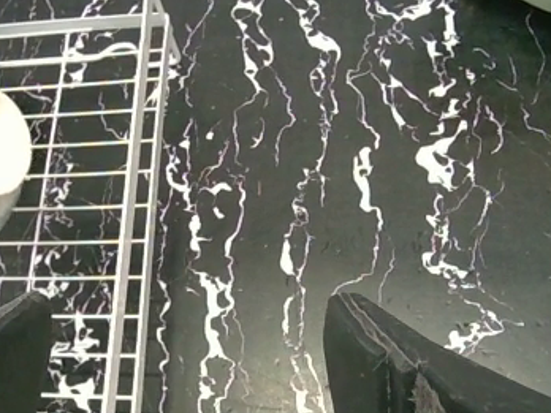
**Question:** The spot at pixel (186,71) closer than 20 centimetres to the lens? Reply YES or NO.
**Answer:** NO

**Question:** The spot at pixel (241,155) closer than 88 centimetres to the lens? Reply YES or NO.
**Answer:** YES

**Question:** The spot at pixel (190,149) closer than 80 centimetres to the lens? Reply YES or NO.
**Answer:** YES

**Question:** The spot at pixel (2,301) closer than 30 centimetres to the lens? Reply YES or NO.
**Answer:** NO

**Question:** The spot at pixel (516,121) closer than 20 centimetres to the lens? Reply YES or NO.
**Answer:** NO

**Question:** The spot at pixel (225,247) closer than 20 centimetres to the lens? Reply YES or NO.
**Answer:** NO

